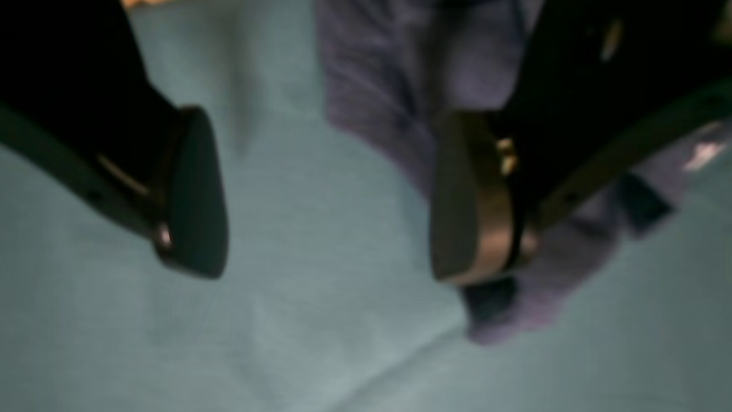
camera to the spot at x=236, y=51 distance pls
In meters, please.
Around 0.159 meters.

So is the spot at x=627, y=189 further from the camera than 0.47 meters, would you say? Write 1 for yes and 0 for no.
0

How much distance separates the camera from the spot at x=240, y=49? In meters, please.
Around 0.159 meters.

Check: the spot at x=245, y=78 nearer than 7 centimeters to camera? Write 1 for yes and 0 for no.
0

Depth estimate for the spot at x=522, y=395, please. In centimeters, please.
Around 22.8 centimeters.

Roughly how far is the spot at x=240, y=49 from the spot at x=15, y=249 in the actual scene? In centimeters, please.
Around 10.3 centimeters.

